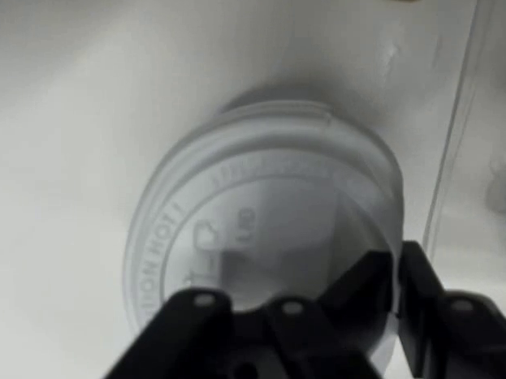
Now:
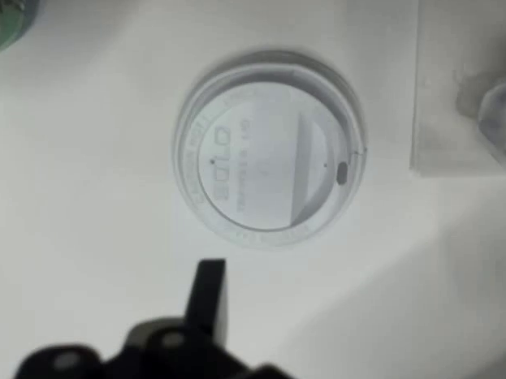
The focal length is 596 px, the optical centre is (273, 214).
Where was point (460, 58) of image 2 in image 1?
[501, 144]
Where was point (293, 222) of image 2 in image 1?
hidden
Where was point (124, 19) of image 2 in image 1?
[84, 41]
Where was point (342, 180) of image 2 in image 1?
hidden
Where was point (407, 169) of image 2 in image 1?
hidden
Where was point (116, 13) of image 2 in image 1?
[74, 31]
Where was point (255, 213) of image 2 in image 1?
hidden
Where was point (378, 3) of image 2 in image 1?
[414, 66]
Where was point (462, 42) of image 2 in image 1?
out of view
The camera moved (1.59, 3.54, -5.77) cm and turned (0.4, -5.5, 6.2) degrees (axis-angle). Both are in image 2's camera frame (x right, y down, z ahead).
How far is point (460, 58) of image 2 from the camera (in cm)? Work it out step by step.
Same point in image 1: (501, 144)
Lens distortion: small
Without the rotation = (501, 144) rotated by (-0.4, 5.5, -6.2) degrees = (560, 117)
Disparity in x = 560 - 460 = 100 px
Pixels from centre = 560 - 273 = 287 px
Depth = (focal length * move right - pixels from centre * move ahead) / disparity = (596 * 1.59 - 287 * (-5.77)) / 100 = (947.64 - (-1655.99)) / 100 = 2603.63 / 100 = 26.0 cm
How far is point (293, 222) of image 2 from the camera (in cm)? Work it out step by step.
Same point in image 1: hidden, so can't triangulate
Estimated depth: about 28.1 cm
